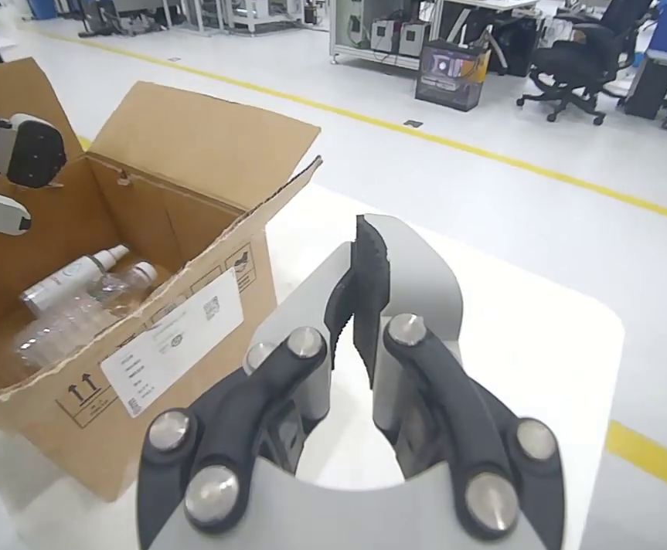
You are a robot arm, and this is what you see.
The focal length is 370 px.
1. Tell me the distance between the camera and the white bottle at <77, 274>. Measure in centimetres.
49.7
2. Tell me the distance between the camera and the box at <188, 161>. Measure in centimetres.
42.8
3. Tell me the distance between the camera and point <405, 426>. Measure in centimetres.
8.8
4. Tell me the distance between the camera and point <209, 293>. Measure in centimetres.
34.1
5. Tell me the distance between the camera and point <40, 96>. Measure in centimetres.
44.8
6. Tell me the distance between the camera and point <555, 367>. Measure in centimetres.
41.9
